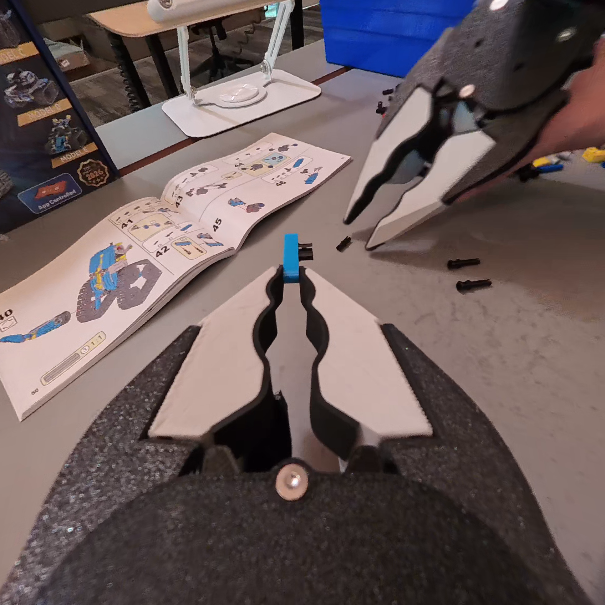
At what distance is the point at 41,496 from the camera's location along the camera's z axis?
0.158 m

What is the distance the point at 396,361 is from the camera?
0.271 feet

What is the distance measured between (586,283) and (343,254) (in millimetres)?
175

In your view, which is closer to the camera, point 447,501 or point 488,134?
point 447,501

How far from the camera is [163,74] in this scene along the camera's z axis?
155.0 centimetres

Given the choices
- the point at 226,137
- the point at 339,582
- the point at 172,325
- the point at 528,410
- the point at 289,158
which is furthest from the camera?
the point at 226,137

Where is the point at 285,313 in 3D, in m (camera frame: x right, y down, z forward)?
(-0.014, 0.007, 0.216)

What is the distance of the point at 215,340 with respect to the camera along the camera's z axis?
88 mm

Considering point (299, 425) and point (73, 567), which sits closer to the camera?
point (73, 567)

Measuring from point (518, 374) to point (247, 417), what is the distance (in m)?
0.182

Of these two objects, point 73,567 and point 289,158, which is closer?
point 73,567

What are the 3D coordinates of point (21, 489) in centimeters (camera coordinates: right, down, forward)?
(-15.8, 10.4, 16.0)

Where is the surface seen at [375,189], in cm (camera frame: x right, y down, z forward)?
(5.8, -9.2, 22.9)

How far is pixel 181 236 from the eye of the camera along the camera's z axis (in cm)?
25.1

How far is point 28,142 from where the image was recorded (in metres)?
0.263

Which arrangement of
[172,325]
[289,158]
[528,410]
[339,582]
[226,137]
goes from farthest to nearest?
[226,137] → [289,158] → [172,325] → [528,410] → [339,582]

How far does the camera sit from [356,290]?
0.730ft

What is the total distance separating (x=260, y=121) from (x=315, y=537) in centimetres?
46.9

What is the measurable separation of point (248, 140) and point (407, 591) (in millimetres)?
428

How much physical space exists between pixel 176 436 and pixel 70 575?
0.080 feet

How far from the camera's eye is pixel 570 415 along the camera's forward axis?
0.164m

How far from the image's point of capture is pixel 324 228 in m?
0.266

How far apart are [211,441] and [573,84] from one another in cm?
25.8
